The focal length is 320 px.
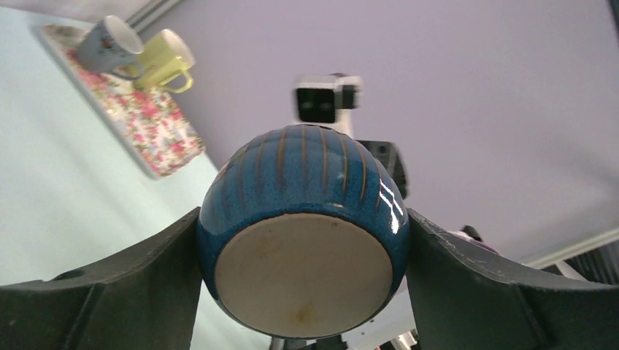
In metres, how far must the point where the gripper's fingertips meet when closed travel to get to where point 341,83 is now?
0.17

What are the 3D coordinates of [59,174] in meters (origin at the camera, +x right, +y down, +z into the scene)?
(-0.322, -0.001, 0.396)

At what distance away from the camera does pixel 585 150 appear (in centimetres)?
77.0

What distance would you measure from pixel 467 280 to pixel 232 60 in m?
0.76

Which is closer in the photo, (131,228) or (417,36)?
(131,228)

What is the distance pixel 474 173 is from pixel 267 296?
81.6cm

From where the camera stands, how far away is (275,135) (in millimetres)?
122

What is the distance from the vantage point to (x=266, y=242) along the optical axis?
0.10 m

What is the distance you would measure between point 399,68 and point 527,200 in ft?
1.61

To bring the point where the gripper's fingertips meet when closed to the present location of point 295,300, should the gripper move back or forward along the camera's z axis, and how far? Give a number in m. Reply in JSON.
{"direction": "back", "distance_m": 0.036}

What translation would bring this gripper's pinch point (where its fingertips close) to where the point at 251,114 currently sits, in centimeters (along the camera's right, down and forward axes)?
(-14.9, -17.0, 63.2)

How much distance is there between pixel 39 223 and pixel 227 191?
36.7 centimetres

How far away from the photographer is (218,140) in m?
0.81

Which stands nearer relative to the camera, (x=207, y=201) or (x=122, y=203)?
(x=207, y=201)

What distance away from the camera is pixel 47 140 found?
1.326 feet

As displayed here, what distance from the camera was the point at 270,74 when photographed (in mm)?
749

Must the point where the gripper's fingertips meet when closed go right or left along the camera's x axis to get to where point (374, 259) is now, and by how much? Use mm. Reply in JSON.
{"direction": "right", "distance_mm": 23}

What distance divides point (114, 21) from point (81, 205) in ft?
1.05

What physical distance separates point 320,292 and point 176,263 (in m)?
0.05

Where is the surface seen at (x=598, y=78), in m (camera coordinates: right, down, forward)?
(0.659, -0.223, 0.715)

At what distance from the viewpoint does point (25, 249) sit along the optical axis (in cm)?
32.3

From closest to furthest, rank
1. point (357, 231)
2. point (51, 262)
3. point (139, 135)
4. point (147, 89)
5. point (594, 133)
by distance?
point (357, 231) < point (51, 262) < point (139, 135) < point (147, 89) < point (594, 133)

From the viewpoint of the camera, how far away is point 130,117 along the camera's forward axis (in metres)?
0.57

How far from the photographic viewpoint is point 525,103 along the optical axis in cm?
74.1

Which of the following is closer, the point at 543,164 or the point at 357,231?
the point at 357,231

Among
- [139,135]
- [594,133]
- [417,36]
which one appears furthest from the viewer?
[594,133]

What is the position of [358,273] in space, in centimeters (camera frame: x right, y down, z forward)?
(1.6, 3.4, 10.8)
